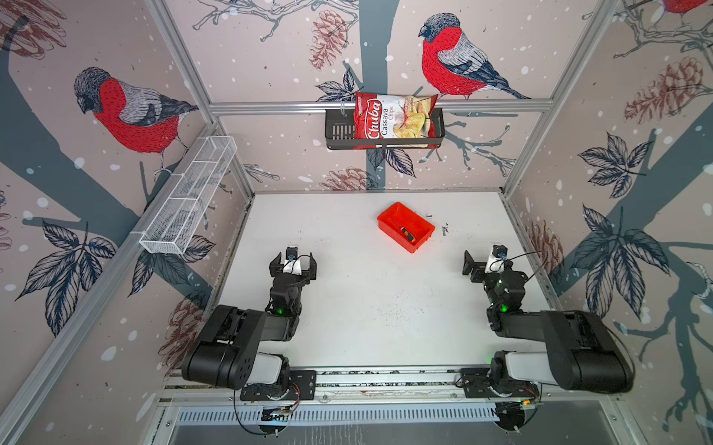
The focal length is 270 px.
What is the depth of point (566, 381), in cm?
43.5
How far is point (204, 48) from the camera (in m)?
0.810
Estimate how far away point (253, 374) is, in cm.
53.2
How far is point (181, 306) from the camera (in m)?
0.826
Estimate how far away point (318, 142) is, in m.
1.092
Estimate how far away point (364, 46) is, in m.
0.837
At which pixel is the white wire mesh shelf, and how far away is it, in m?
(171, 231), 0.707 m
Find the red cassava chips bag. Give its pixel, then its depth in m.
(378, 115), 0.890 m
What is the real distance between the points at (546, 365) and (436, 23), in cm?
90.4
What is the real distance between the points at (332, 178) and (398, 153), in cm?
31.9
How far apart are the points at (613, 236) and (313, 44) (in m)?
1.022
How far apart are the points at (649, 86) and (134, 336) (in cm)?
136.1
